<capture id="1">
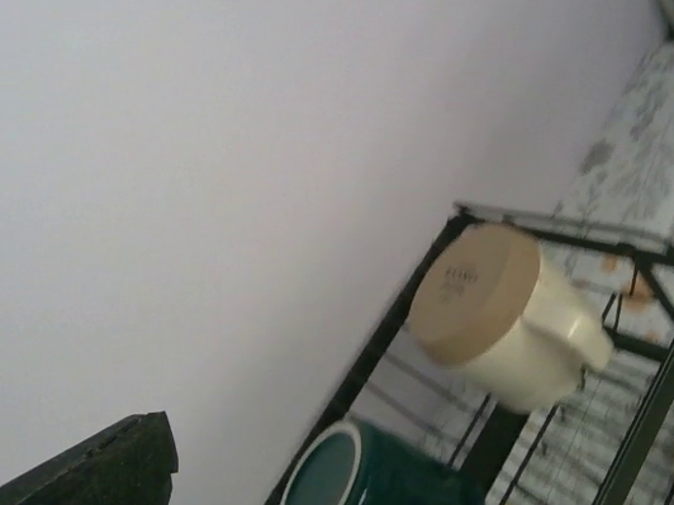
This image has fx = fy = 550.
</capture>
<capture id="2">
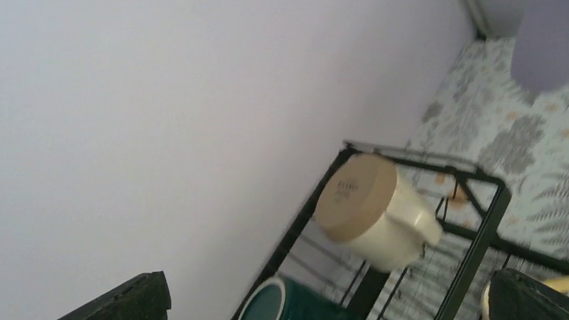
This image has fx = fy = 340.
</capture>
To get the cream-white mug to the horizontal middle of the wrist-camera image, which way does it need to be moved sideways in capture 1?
Left
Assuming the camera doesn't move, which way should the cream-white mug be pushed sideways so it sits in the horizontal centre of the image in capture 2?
Left
